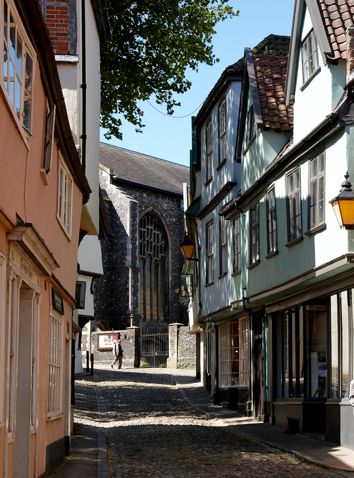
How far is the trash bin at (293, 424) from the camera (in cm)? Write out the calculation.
Opposite edges: (293, 417), (293, 434)
Actual span ~ 34.9 cm
Apparent span = 434 - 417 = 17 px
Focal length ~ 710 px
Depth = focal length * actual span / apparent span = 710 * 34.9 / 17 = 1457.6 cm
